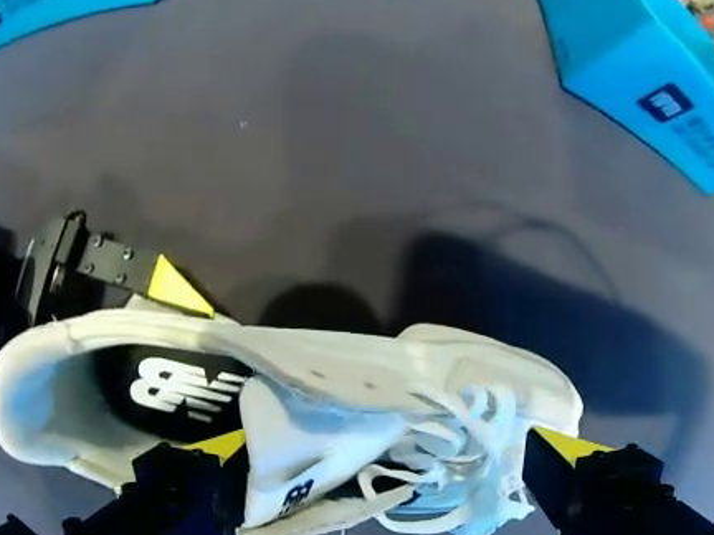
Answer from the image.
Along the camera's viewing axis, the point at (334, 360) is 11 cm out.
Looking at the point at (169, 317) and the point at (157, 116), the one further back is the point at (157, 116).
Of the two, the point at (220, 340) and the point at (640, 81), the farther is the point at (640, 81).
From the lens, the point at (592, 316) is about 24 cm away.
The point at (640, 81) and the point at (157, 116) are 42 cm apart.
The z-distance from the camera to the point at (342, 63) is 23 cm.
